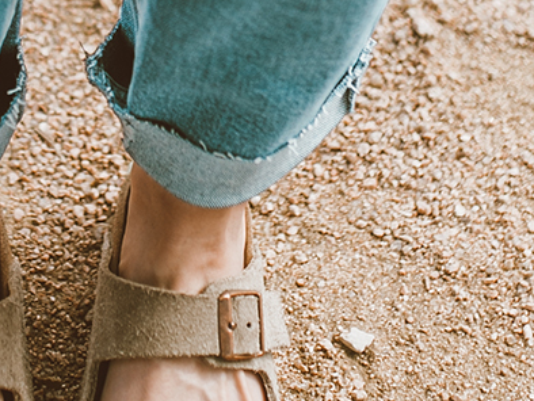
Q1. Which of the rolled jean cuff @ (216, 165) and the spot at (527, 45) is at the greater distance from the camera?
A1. the spot at (527, 45)

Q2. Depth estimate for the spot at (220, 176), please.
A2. 601 millimetres

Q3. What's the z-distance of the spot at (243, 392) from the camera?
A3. 666 millimetres

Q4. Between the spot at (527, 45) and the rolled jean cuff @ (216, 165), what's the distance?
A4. 337 millimetres

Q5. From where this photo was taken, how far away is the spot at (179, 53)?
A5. 558 millimetres

